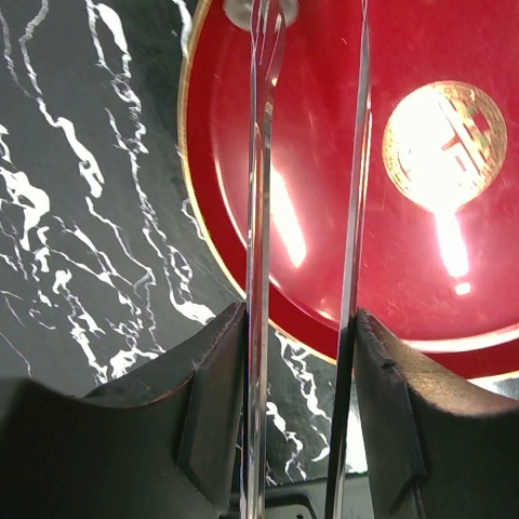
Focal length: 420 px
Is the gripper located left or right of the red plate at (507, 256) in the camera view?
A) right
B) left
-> B)
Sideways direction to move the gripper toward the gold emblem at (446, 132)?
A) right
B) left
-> A)
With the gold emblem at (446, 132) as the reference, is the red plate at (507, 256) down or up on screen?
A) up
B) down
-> B)
